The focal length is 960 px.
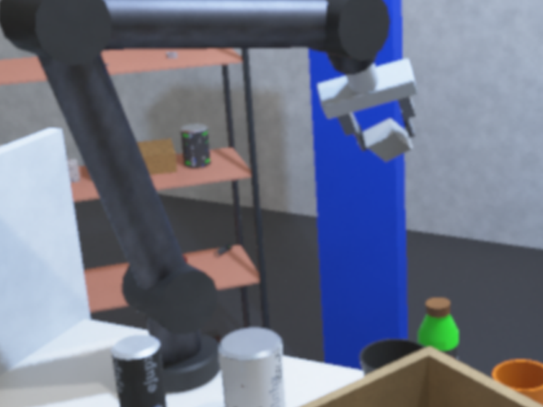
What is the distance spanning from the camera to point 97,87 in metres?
1.111

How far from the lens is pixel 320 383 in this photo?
4.139 feet

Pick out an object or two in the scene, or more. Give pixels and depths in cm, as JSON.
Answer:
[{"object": "block", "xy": [387, 140], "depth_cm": 143.0}]

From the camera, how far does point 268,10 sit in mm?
1148

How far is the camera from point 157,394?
112.6 centimetres

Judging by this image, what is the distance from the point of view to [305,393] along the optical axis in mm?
1242

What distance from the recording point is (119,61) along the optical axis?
2.581 metres

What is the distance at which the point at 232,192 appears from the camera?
2.938 metres

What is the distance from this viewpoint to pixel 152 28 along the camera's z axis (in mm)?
1105
